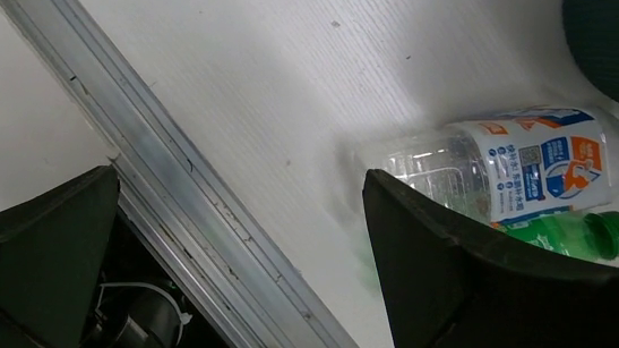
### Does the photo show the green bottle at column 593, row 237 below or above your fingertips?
Below

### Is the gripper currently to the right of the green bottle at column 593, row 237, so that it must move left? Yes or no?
No

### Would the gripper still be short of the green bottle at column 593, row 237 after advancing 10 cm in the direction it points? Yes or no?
No

